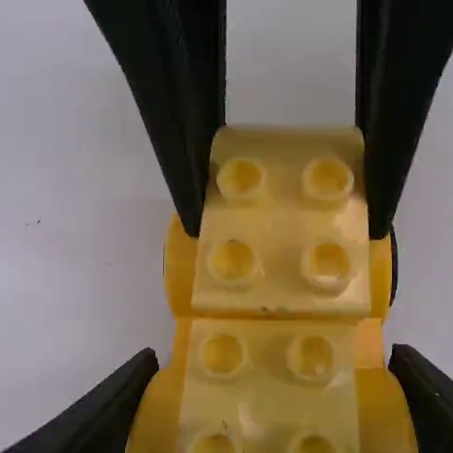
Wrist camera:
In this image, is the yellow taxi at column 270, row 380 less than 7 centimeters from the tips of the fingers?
yes
